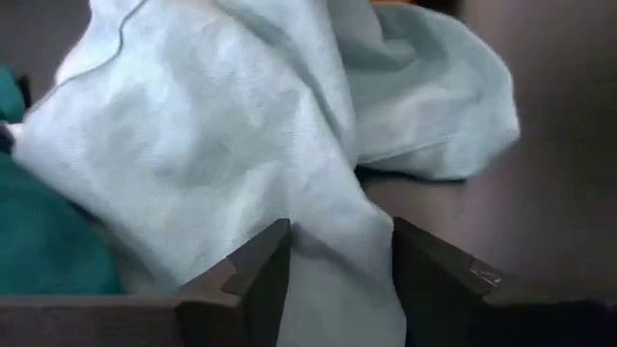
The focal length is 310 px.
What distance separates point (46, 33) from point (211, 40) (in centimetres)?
18.8

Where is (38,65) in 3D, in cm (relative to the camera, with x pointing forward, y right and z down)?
(20.0, -17.7, -7.2)

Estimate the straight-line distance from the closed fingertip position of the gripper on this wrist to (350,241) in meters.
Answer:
0.01

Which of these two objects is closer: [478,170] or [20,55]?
[478,170]

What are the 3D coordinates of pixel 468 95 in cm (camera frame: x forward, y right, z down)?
(10.8, 5.5, -2.8)

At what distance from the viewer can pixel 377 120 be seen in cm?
11.3

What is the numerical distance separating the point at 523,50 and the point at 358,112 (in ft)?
0.25

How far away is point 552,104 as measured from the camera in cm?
11.8

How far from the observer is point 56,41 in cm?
20.3

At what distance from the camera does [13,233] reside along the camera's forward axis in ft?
0.29

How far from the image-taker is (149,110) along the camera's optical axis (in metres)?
0.11

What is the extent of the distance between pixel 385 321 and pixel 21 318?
8.8 cm

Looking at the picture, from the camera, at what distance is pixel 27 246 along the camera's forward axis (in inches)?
3.50

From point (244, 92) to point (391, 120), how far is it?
5.2 centimetres

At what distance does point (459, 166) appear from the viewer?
0.11 meters

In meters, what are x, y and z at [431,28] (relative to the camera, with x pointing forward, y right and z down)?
(0.110, 0.043, -0.053)

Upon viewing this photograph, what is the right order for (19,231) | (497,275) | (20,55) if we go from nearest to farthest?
1. (497,275)
2. (19,231)
3. (20,55)

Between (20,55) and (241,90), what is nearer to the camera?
(241,90)

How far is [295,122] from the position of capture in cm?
10.2

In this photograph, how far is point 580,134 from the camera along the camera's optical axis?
0.367 ft

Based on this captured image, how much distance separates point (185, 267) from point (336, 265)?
0.163 feet

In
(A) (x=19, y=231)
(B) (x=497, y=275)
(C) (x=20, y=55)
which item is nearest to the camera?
(B) (x=497, y=275)

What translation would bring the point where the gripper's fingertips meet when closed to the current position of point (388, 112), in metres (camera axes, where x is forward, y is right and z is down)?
(0.003, 0.018, -0.042)

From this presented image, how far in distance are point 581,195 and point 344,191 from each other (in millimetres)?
83

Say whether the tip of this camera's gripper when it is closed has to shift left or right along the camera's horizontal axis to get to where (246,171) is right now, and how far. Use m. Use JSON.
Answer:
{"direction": "left", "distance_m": 0.032}

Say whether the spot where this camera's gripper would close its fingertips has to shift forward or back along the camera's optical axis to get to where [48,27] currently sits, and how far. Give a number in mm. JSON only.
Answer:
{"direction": "forward", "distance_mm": 100}

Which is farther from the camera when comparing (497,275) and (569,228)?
(569,228)
